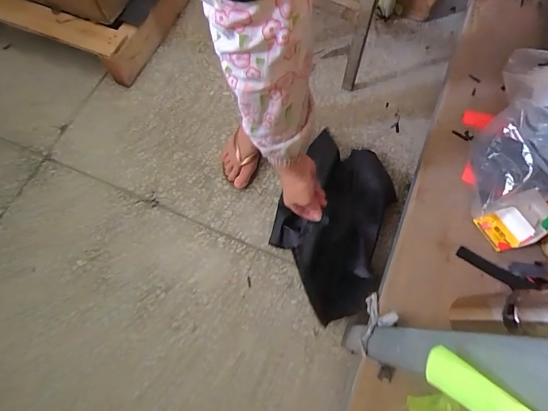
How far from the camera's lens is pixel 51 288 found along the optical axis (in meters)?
0.665

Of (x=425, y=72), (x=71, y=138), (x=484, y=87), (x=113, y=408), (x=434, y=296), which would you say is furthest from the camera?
(x=425, y=72)

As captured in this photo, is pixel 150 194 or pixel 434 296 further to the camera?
pixel 150 194

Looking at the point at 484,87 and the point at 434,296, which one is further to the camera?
the point at 484,87

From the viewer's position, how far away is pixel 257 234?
2.439ft

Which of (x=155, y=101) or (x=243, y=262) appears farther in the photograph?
(x=155, y=101)

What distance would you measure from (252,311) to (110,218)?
383 millimetres

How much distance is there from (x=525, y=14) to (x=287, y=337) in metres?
0.917

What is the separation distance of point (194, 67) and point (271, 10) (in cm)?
72.5

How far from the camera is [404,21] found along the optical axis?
0.951 m

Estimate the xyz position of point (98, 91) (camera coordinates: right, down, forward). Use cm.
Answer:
(-47.1, -30.5, 86.2)

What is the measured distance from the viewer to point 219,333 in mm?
667

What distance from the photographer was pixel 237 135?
76.7 centimetres

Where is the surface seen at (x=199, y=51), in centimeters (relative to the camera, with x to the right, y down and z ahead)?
(-21.8, -45.0, 93.7)

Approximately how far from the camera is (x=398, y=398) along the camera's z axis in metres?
0.474

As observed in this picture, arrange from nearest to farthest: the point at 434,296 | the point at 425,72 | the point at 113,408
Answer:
1. the point at 434,296
2. the point at 113,408
3. the point at 425,72

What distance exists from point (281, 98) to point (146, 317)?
54.1 centimetres

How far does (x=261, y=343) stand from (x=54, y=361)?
400mm

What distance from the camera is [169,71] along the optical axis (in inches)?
35.66

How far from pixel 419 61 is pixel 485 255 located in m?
0.619

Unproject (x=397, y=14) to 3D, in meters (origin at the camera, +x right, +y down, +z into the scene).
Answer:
(0.369, -0.572, 0.959)

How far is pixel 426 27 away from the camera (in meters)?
0.945

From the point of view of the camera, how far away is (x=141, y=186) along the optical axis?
76.9 cm
